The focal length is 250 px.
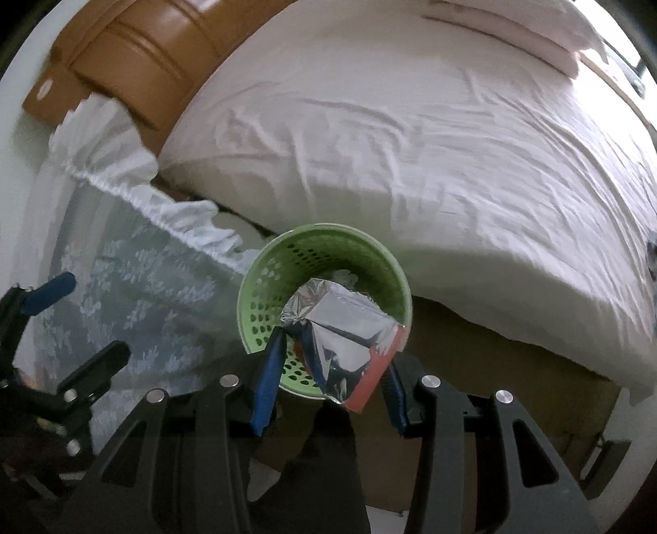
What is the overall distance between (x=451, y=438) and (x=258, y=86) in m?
0.74

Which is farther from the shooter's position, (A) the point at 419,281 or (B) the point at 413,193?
(A) the point at 419,281

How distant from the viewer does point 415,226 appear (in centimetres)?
38.5

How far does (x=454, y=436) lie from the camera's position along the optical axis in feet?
0.16

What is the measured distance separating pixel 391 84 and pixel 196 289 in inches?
23.33

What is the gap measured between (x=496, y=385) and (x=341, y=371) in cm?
96.1

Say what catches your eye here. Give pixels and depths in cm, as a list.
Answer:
- wrapper (341, 329): 9.7 cm

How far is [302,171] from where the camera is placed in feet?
1.45

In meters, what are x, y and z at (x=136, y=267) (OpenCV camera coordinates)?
(-0.264, -0.005, 0.278)

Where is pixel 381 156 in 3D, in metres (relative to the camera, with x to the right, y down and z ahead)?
(0.099, -0.208, 0.419)

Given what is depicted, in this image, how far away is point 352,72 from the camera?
478mm

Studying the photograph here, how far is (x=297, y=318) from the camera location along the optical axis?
106mm

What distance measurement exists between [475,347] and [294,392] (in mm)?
711

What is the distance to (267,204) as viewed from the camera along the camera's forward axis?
1.568 ft

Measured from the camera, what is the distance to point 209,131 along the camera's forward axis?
519 millimetres

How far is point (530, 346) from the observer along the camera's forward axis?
0.70 metres

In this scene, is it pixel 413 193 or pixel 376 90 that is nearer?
pixel 413 193

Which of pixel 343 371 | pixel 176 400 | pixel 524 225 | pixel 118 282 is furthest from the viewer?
pixel 524 225
